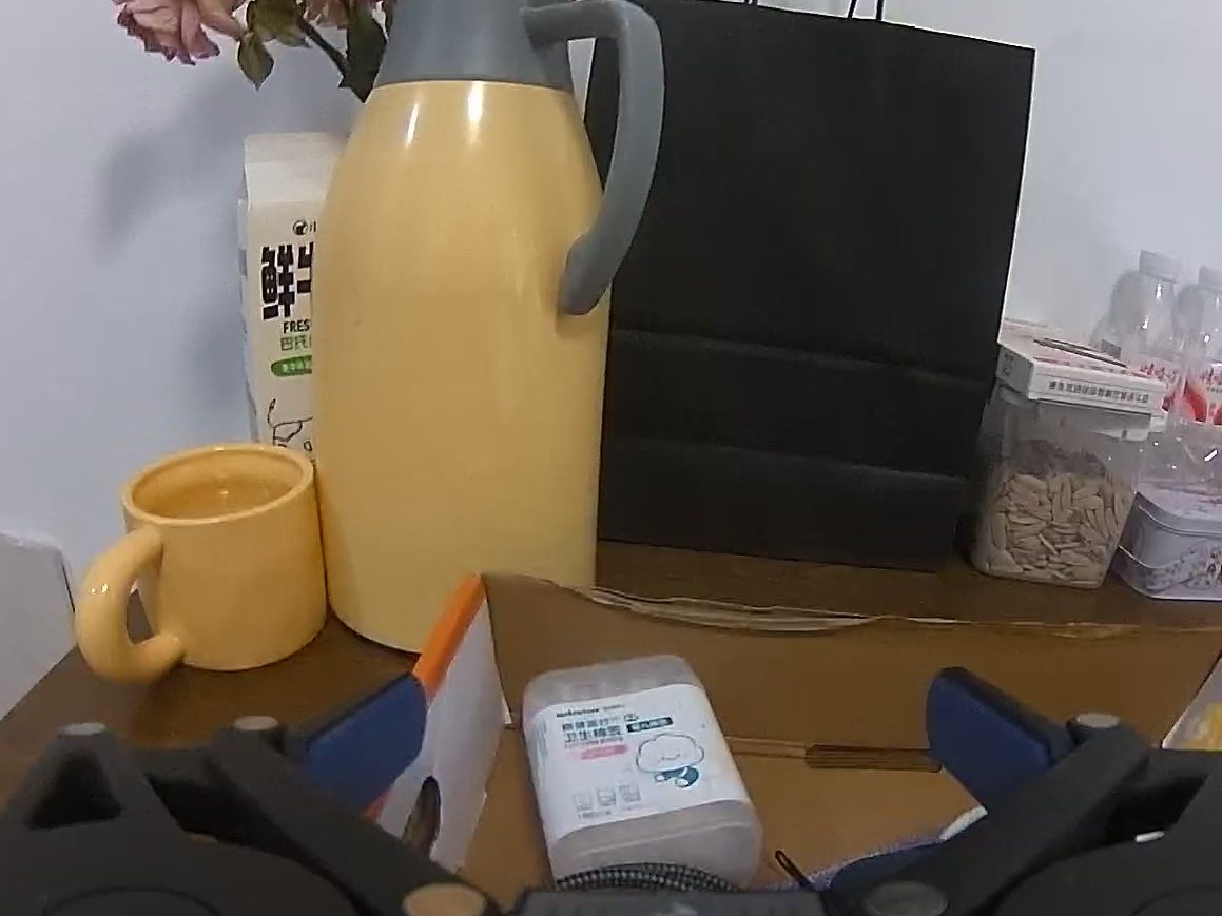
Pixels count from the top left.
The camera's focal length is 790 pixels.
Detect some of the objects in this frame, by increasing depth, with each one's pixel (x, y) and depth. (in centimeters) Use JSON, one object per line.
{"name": "white plastic container", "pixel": [632, 762], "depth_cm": 23.2}
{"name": "yellow mug", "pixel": [221, 548], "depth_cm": 29.0}
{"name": "milk carton", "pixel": [288, 176], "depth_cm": 36.2}
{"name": "small white box", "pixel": [1039, 367], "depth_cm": 39.3}
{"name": "clear plastic jar", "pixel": [1056, 499], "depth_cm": 45.1}
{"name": "plastic water bottle", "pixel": [1139, 327], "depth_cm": 51.1}

